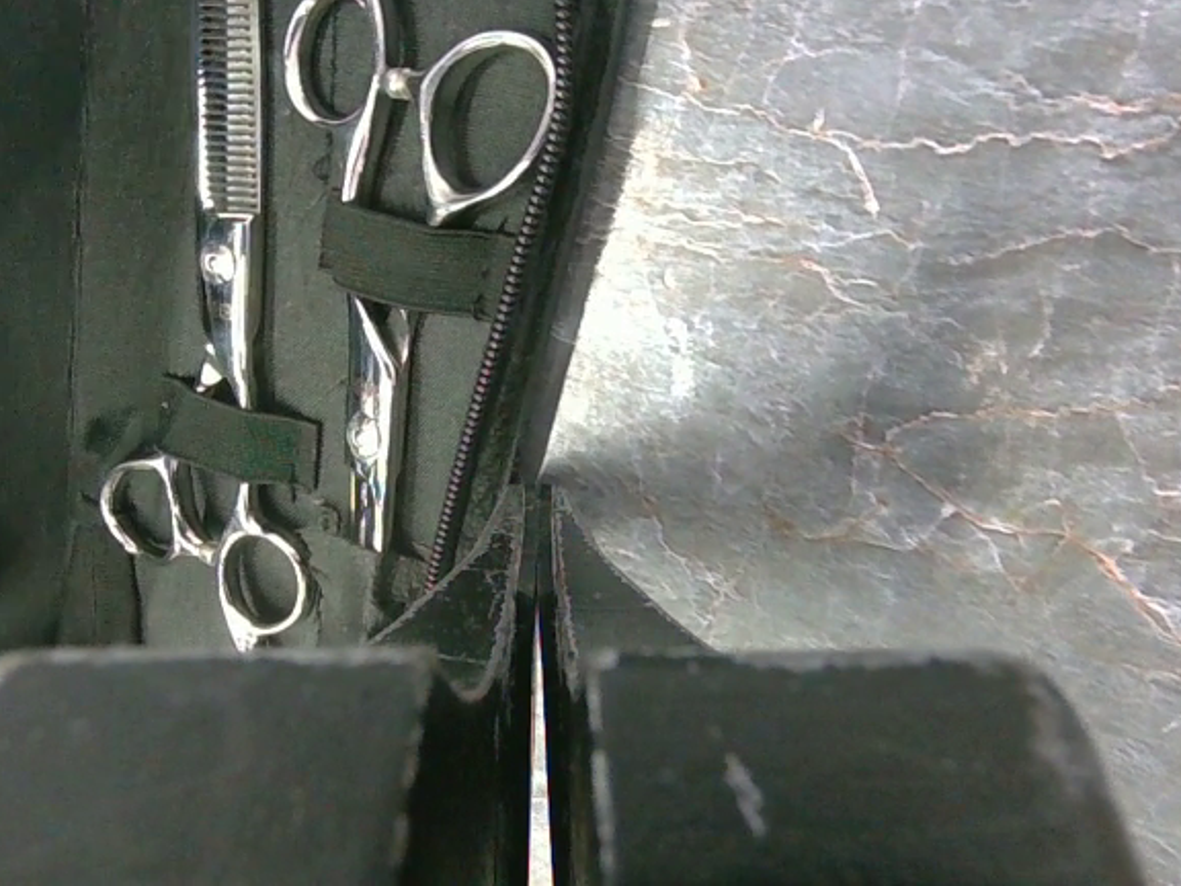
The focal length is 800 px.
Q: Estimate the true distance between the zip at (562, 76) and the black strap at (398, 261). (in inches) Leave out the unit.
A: 1.7
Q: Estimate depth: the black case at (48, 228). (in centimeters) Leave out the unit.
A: 17.2
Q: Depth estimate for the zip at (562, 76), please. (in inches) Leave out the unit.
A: 5.1
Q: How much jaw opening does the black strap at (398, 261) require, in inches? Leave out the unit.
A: 0.6
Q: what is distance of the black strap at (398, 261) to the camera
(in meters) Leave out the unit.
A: 0.146
